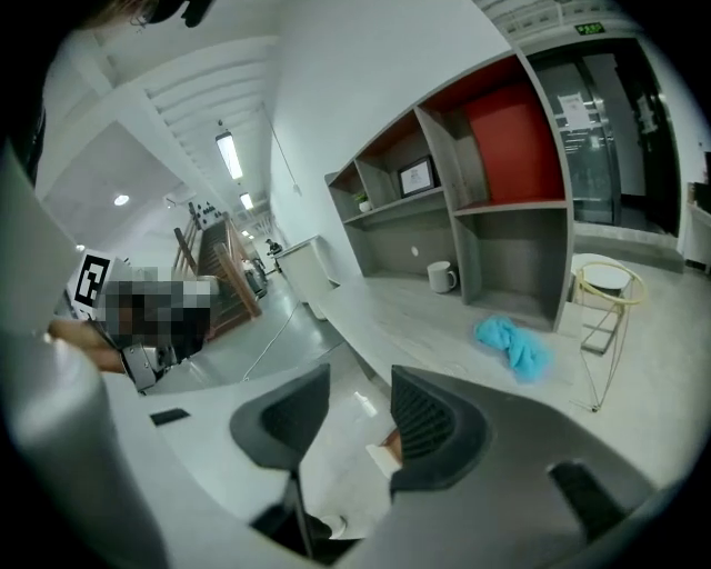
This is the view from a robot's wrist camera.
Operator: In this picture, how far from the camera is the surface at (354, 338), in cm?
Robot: 52.2
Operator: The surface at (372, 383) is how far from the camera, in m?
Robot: 1.110
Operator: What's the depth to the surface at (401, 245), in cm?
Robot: 78.3
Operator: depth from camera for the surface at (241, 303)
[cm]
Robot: 259.8
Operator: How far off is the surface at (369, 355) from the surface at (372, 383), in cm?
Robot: 86.6
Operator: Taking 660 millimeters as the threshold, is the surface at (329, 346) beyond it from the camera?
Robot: yes
